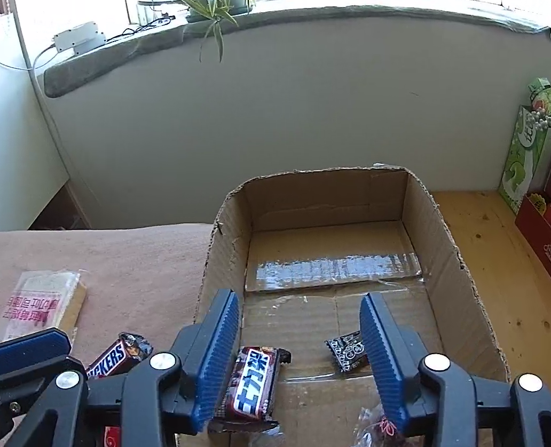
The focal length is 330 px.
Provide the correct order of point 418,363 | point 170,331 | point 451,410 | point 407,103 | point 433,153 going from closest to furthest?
1. point 451,410
2. point 418,363
3. point 170,331
4. point 407,103
5. point 433,153

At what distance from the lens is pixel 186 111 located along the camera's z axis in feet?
2.180

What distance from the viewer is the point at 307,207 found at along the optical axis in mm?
320

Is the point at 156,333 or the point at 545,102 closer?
the point at 156,333

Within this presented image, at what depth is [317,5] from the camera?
0.526 meters

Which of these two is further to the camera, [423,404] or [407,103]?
[407,103]

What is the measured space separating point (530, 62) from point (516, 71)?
48 mm

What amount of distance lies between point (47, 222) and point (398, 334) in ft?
3.292

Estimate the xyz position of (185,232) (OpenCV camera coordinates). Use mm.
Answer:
(-101, 10, 359)

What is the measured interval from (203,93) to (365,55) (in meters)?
0.336

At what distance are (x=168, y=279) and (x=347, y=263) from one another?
6.77 inches

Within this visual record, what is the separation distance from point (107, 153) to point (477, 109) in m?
0.888

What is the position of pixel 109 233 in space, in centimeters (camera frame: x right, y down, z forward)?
(-21.1, 1.4, 38.1)

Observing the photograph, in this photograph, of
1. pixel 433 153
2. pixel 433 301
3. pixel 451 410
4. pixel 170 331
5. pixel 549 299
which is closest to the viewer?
pixel 451 410

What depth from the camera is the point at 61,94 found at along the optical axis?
2.126ft

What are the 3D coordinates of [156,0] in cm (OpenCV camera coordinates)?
(-43.4, -78.1, 91.2)

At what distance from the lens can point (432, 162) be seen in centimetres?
69.7

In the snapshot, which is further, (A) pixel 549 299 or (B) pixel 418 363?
(A) pixel 549 299

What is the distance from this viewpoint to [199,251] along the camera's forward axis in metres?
0.332

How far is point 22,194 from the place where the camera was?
64.9 cm

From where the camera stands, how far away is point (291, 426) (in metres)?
0.185

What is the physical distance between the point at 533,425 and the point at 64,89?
91.0 centimetres

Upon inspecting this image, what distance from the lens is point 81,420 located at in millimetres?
57
